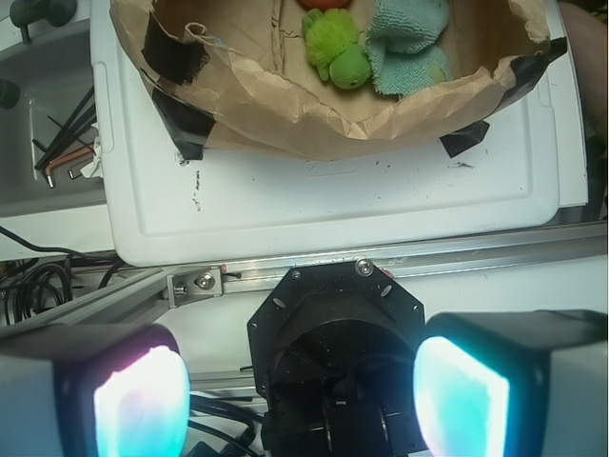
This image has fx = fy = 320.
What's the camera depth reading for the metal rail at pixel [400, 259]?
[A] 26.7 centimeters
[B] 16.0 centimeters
[A]

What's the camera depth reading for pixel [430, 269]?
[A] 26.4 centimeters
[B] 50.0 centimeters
[A]

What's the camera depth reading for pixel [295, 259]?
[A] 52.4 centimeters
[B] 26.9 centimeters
[B]

